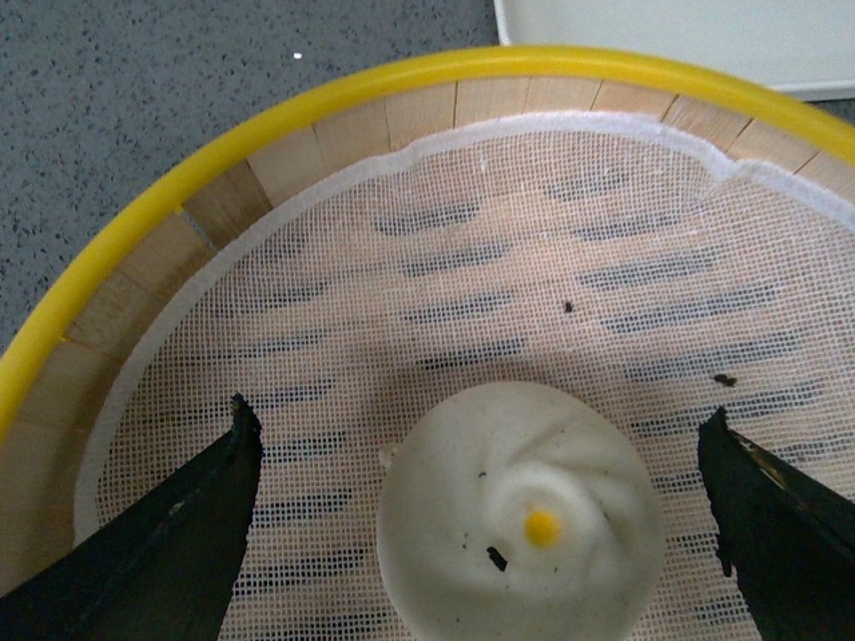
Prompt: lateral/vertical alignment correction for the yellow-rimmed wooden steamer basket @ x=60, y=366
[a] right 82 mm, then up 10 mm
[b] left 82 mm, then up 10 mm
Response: [b]

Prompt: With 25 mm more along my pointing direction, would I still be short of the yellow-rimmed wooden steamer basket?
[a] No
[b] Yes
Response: [a]

